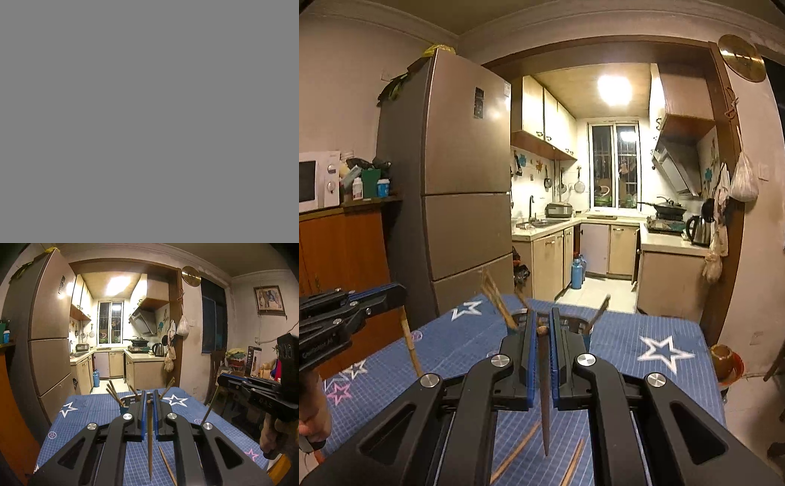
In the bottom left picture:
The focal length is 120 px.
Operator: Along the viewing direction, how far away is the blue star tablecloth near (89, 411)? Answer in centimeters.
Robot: Depth: 48.6 cm.
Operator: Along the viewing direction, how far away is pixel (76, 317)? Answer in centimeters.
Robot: Depth: 216.8 cm.
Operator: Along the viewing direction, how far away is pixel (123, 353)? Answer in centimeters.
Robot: Depth: 285.8 cm.
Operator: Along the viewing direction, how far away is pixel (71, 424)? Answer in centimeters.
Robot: Depth: 36.6 cm.
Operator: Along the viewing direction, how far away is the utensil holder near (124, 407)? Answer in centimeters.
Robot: Depth: 33.2 cm.
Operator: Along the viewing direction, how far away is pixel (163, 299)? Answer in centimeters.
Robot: Depth: 148.8 cm.
